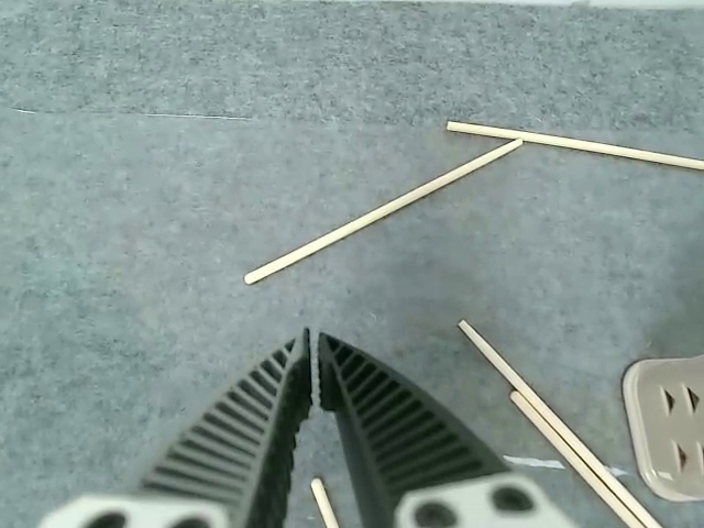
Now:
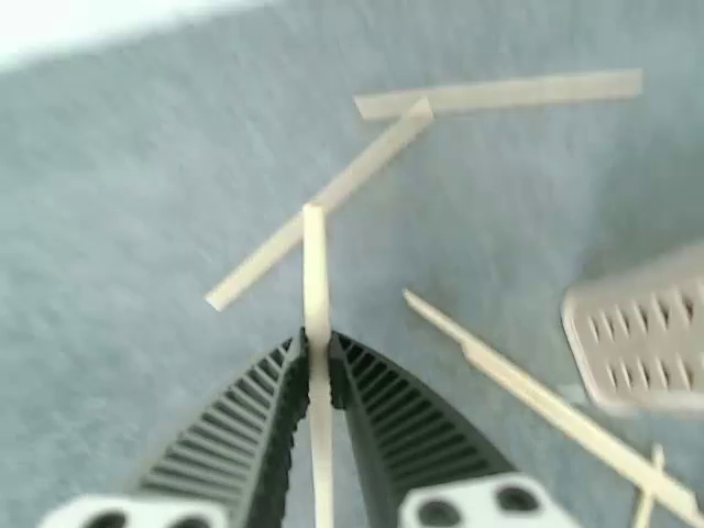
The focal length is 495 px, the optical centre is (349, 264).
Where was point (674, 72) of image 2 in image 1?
out of view
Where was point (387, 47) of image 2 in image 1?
[485, 72]
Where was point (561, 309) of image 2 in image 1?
[624, 377]
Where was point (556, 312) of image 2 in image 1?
[616, 379]
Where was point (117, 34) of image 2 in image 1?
out of view
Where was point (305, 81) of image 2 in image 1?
[395, 85]
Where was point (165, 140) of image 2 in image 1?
[240, 107]
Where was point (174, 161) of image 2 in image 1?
[244, 129]
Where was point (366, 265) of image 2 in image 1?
[422, 281]
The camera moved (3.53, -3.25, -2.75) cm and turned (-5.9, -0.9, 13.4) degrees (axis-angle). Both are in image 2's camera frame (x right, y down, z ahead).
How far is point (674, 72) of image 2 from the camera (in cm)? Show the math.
In image 1: out of view, so can't triangulate
Depth by eye: about 35.1 cm
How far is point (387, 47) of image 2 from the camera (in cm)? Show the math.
In image 1: (485, 72)
Lens distortion: small
Without the rotation = (485, 72) rotated by (5.9, 0.9, -13.4) degrees = (443, -19)
Disparity in y = -19 - 47 = -66 px
Pixels from centre = -19 - 264 = -283 px
Depth = (focal length * move down - pixels from centre * move ahead) / disparity = (495 * (-3.25) - (-283) * (-2.75)) / (-66) = (-1608.75 - 778.25) / (-66) = -2387 / (-66) = 36.2 cm
